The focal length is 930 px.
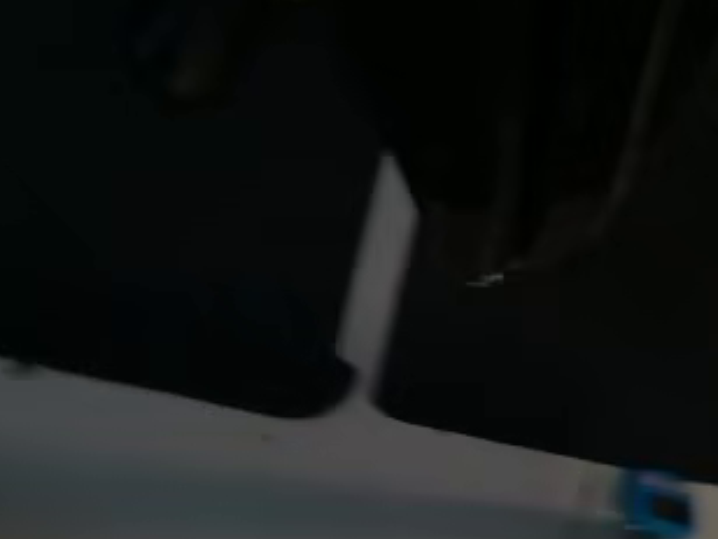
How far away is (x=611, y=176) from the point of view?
76mm

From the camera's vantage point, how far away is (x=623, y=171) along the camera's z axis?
76mm

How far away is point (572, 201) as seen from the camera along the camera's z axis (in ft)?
0.256

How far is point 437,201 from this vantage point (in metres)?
0.081
